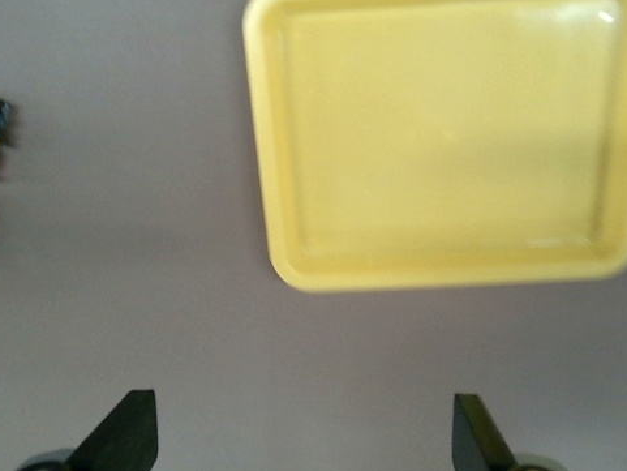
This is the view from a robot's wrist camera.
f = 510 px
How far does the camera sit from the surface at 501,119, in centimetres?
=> 42.8 centimetres
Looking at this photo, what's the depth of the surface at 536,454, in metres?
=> 0.547 metres
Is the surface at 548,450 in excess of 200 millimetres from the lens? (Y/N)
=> Y
